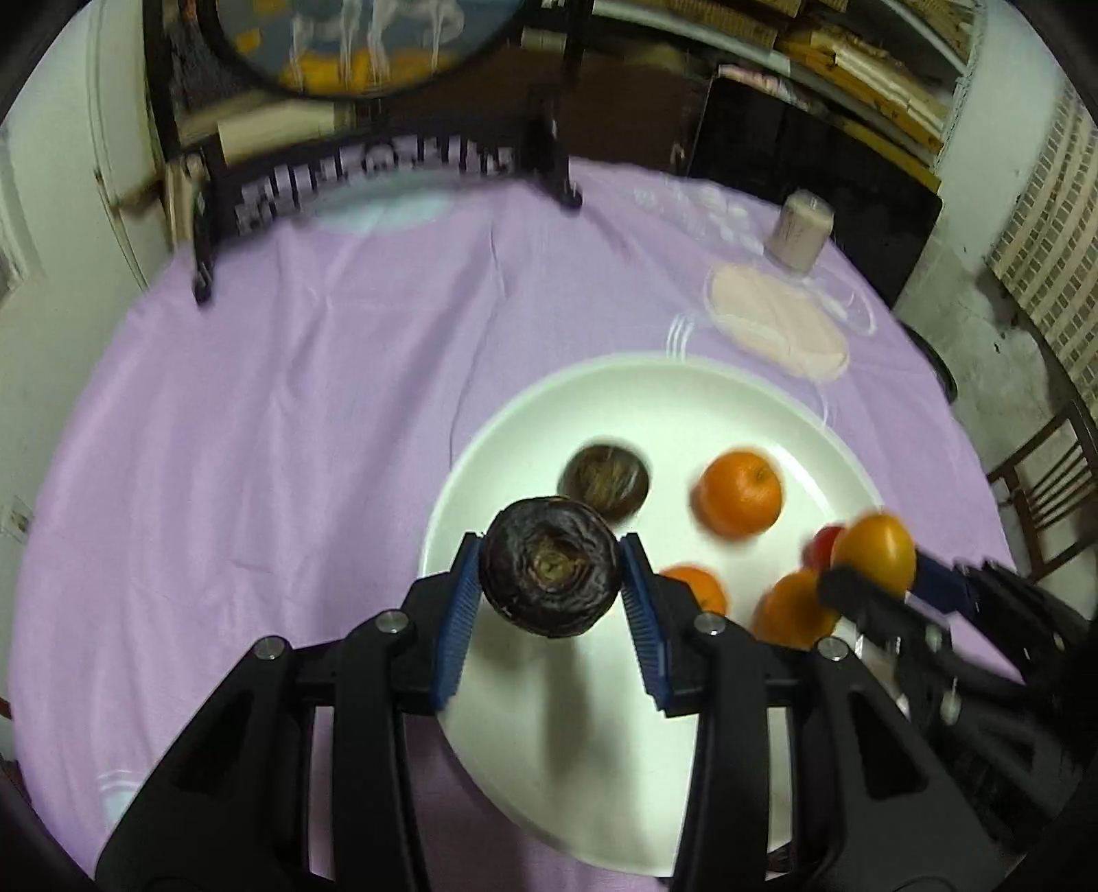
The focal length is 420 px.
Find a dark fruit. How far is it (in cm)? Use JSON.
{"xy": [550, 571], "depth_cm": 10.5}
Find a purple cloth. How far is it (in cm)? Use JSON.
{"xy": [253, 462], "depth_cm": 18.9}
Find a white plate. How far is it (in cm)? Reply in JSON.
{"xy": [554, 729], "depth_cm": 14.0}
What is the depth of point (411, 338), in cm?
25.8
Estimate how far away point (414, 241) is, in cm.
32.9
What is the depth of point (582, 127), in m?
0.85
